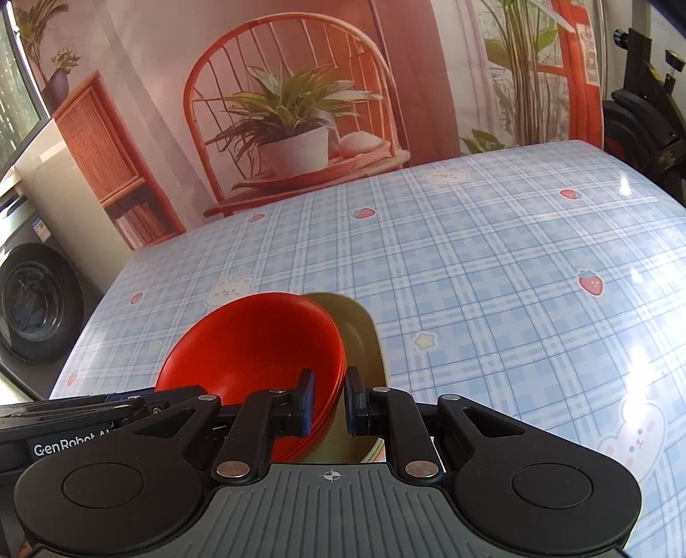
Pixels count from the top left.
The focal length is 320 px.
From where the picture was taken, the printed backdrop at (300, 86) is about 49.7 cm away.
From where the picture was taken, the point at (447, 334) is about 23.7 cm away.
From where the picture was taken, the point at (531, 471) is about 4.8 cm away.
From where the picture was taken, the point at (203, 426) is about 7.2 cm away.
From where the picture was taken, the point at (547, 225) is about 27.7 cm away.
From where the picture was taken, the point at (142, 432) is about 6.5 cm away.
